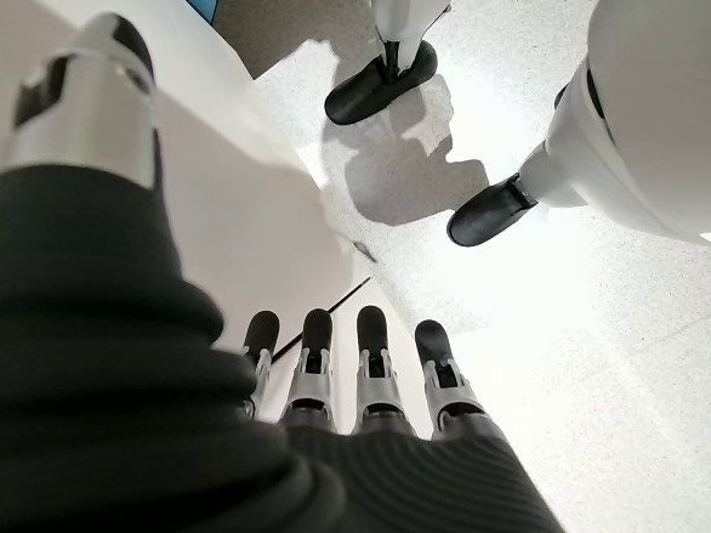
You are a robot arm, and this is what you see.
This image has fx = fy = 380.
The camera is separated from the point at (511, 219) by 22.3 inches.
From the lens, the point at (484, 335) is about 23.1 inches away.
The camera sees the point at (631, 531) at a depth of 22.3 inches.
The point at (484, 335) lies at a distance from the point at (511, 219) of about 6.9 inches.
Relative to the camera, the point at (477, 66) sits at a depth of 22.7 inches.
